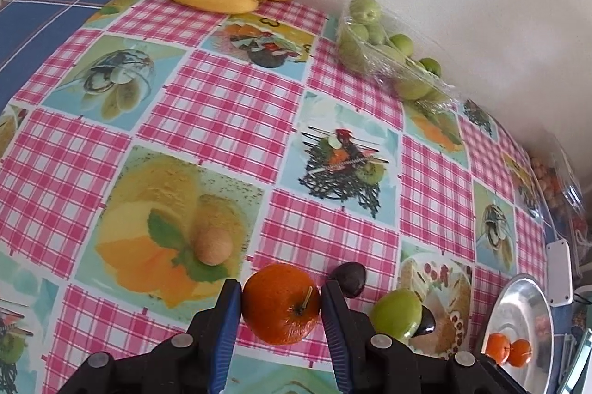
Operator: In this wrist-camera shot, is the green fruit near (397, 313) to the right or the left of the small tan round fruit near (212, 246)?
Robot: right
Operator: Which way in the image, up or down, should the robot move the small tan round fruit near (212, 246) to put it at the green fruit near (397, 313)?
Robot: down
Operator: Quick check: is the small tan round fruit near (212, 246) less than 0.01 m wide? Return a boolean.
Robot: false
